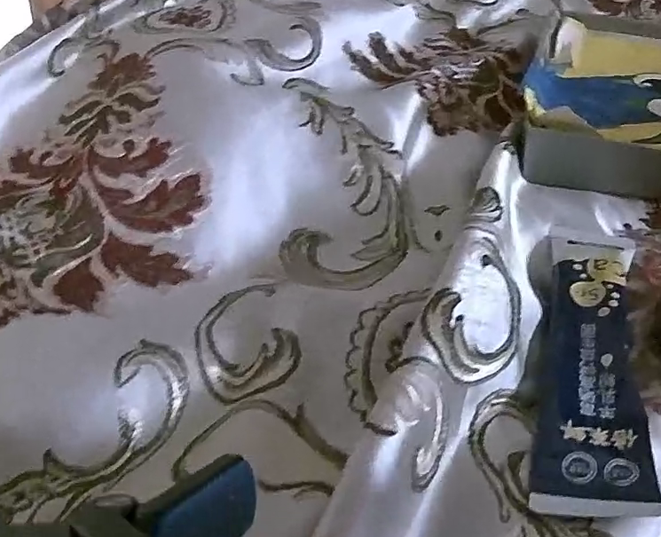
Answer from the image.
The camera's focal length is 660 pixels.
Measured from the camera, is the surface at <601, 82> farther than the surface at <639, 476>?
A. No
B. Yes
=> B.
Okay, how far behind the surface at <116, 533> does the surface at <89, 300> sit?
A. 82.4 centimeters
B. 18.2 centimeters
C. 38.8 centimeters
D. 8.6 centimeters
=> B.
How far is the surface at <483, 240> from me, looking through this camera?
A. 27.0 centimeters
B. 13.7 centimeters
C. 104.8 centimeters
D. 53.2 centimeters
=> A.
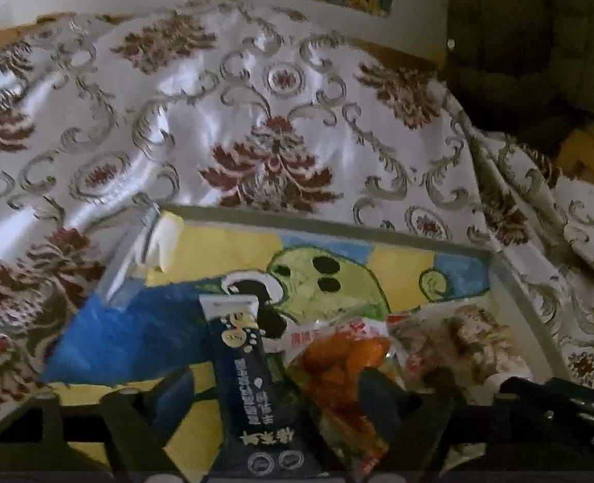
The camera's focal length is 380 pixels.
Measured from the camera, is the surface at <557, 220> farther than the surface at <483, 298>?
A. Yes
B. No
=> A.
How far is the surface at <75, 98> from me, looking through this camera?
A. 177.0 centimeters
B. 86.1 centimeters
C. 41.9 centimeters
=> C.
